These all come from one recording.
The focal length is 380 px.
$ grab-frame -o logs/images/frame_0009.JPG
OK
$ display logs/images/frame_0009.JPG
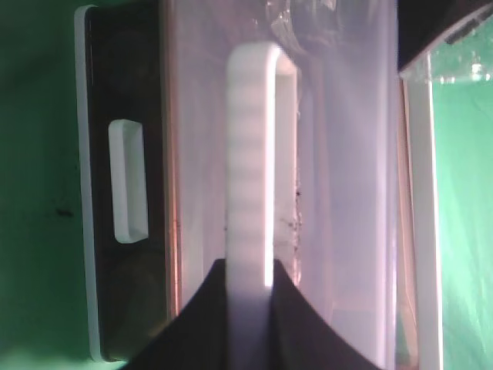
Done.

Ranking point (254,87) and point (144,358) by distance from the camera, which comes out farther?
point (254,87)
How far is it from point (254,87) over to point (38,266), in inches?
10.9 inches
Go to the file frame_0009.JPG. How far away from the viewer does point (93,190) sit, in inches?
11.0 inches
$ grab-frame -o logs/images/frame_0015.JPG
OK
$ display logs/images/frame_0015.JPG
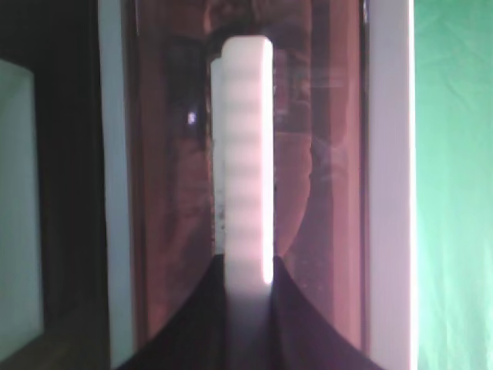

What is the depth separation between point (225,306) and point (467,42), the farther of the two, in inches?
8.0 inches
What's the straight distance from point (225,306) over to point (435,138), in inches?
10.5 inches
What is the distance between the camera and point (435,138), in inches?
11.8 inches
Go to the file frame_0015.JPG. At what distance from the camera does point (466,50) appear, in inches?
11.6 inches
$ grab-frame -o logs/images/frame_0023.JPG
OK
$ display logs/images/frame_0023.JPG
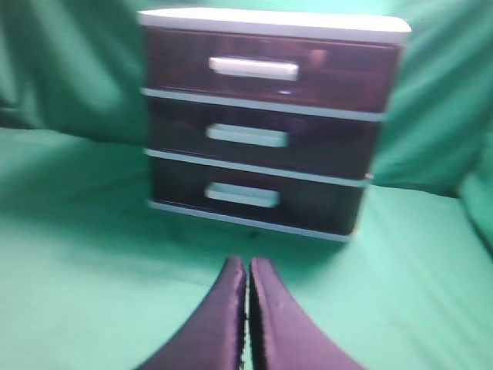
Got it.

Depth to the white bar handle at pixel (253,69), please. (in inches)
17.4 inches
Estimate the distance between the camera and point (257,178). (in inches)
19.6 inches
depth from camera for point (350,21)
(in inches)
18.1 inches
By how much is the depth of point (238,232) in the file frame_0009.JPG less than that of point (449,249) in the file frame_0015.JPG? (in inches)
8.4 inches
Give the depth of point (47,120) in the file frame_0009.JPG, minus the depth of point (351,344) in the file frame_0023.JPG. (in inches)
-2.6 inches
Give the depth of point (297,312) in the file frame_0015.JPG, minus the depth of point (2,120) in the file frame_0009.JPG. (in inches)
-7.7 inches
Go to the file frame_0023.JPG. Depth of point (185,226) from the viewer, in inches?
20.5 inches
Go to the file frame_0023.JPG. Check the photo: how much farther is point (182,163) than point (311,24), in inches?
4.1 inches
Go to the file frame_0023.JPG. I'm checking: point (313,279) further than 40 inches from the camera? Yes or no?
no
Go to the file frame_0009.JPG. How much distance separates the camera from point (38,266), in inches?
11.6 inches
